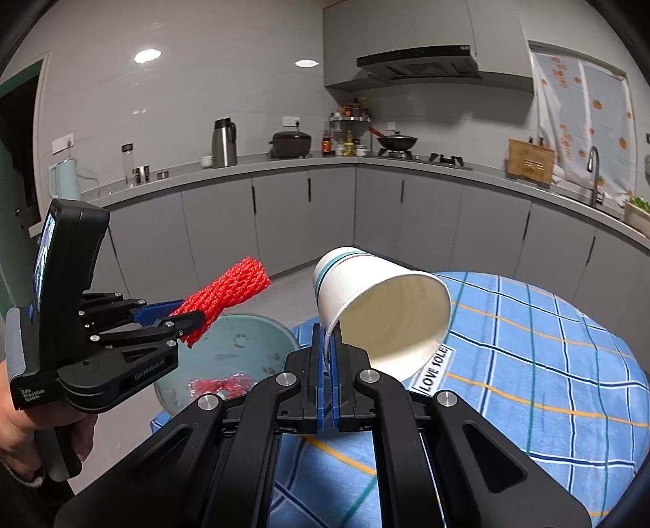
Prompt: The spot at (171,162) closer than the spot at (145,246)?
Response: no

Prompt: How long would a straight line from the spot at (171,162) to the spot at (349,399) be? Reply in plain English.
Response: Roughly 181.7 cm in a straight line.

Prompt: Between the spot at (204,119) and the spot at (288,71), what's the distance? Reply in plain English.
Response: roughly 84.4 cm

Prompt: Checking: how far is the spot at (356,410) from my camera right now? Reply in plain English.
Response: It's about 6.8 cm away.

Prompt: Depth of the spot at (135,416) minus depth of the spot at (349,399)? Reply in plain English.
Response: The spot at (135,416) is farther by 59.3 cm.

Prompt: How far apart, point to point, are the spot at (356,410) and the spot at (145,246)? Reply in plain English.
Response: Around 124.9 cm, point to point.

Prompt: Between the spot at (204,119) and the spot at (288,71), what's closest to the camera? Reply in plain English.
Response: The spot at (204,119), by the look of it.

